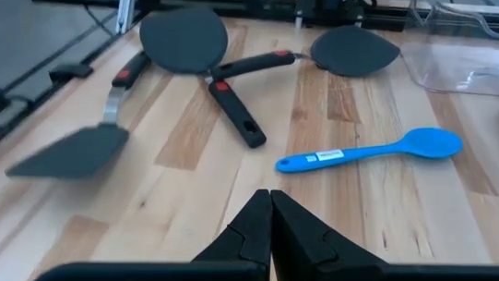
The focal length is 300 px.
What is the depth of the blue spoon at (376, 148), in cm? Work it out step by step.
Real size: about 19.0 cm
Opposite edges: (285, 157), (460, 140)
Apparent size = sqrt((460 - 285)^2 + (157 - 140)^2) = 176 px
Depth = focal length * real size / apparent size = 300 * 19.0 / 176 = 32.4 cm
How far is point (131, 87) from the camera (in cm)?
39.0
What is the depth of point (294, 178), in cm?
29.8
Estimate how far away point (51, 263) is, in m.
0.23
